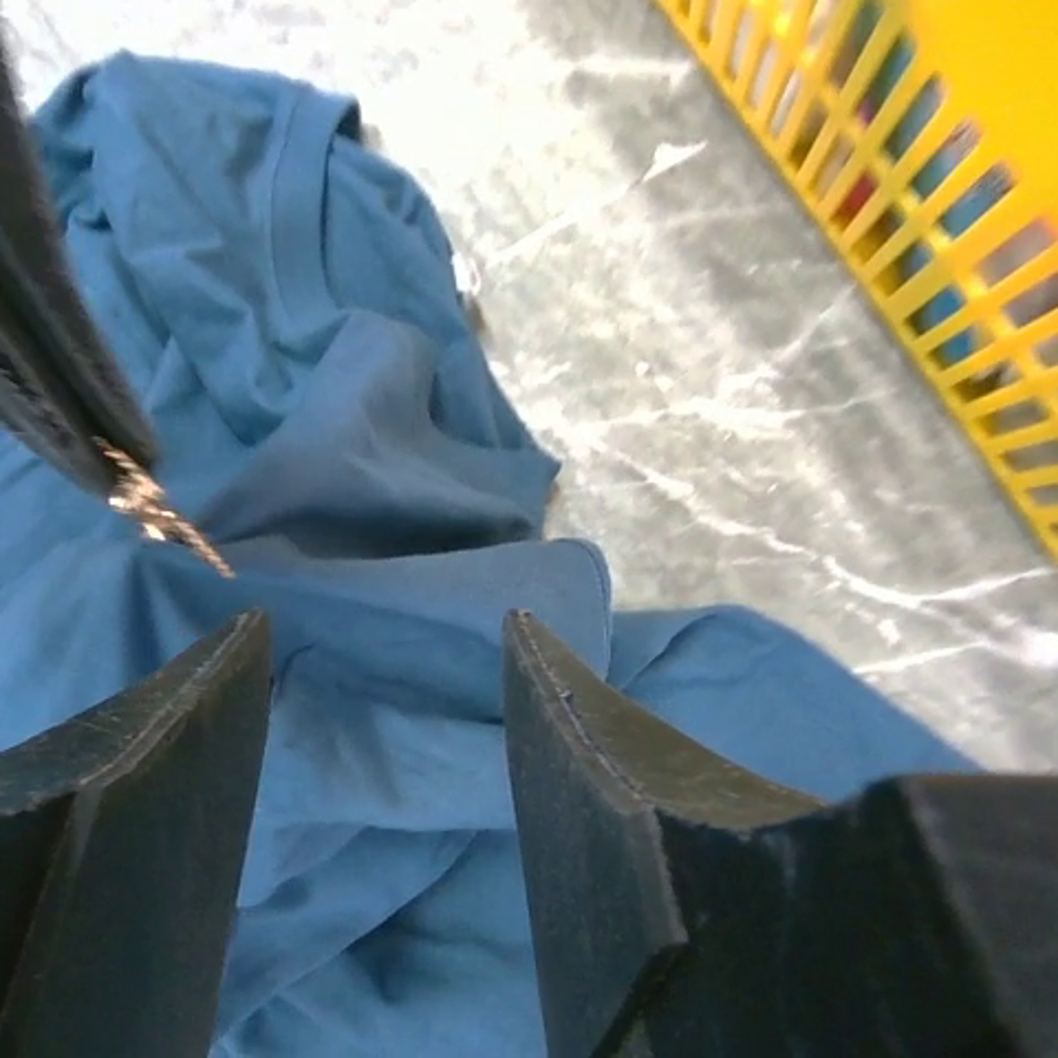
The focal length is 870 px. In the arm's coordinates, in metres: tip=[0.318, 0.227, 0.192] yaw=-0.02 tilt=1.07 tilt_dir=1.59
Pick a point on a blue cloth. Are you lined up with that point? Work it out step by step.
Blue cloth: at (261, 265)
Going straight down, the gripper lands at: (420, 652)
Offset right in the picture ≈ -0.065 m
Offset up in the picture ≈ 0.146 m
Picture right, in the arm's axes = (cos(yaw), sin(yaw)) = (cos(-0.02), sin(-0.02)) = (1.000, -0.020)
Picture up, in the arm's axes = (-sin(yaw), cos(yaw)) = (0.020, 1.000)
Move = offset right × picture right + offset up × picture up = -0.065 × (1.000, -0.020) + 0.146 × (0.020, 1.000) = (-0.062, 0.147) m
New position = tip + move = (0.318, 0.227) + (-0.062, 0.147) = (0.256, 0.374) m
Length of the move = √((-0.062)² + 0.147²) = 0.160 m
Lined up (within 0.02 m)? 0.160 ≥ 0.02, so no
